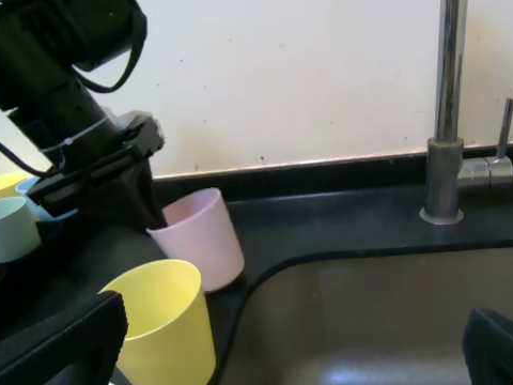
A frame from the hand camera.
1. fingers to the pink cup seen at [197, 240] how far
22.1 cm
2. Along the gripper's pointing direction, how far is the fingertip plane from the faucet?
26.8 cm
3. How much lateral travel brings the tool tip in line with the faucet?
15.2 cm to the right
